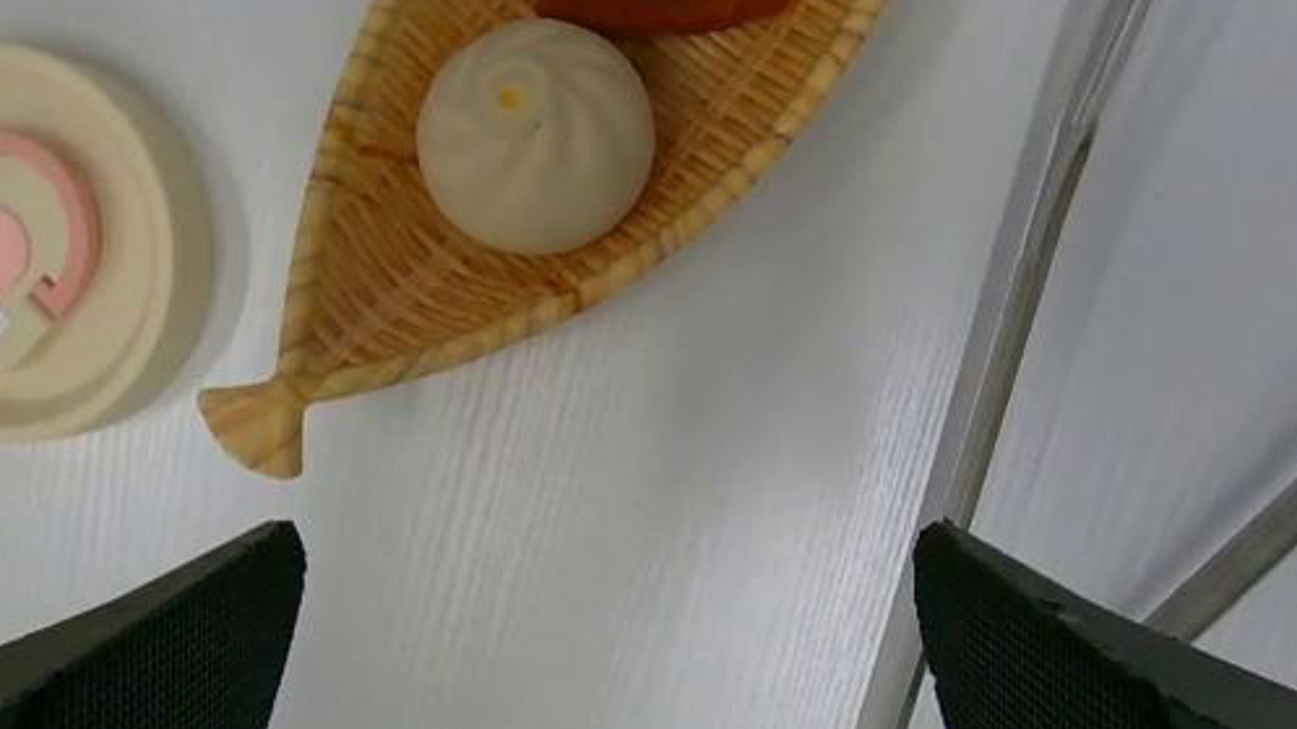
<question>In a left-to-right scan of the image, is the round cream lid met after or before the midpoint?</question>
<answer>before</answer>
<question>If something is placed just left of the smooth pale beige bun in the picture, is it on the side of the smooth pale beige bun that faces the round cream lid?</question>
<answer>yes</answer>
